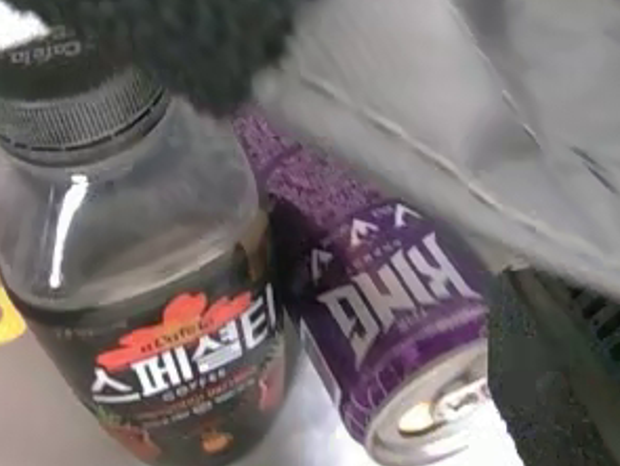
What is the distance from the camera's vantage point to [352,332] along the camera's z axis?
216 mm

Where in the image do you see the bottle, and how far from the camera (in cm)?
(154,301), 19.5 cm

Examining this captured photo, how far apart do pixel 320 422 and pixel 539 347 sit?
0.639 ft

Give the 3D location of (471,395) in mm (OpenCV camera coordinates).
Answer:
(44, 44, 226)

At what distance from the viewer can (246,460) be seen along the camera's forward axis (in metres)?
0.28

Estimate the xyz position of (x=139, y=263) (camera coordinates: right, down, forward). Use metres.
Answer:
(-0.039, 0.007, 0.190)

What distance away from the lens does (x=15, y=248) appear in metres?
0.19

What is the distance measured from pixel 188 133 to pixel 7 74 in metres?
0.04

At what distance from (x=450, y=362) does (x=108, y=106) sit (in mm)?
103

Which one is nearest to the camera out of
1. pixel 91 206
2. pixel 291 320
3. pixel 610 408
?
pixel 610 408

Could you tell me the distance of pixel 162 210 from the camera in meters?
0.19

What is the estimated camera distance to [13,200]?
19.1 cm

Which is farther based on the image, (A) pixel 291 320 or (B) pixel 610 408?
(A) pixel 291 320

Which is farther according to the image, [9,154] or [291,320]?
[291,320]

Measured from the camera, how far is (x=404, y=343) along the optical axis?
208 millimetres

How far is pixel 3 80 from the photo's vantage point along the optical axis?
168mm

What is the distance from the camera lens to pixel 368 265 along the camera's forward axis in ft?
0.73

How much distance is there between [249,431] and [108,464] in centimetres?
5.1
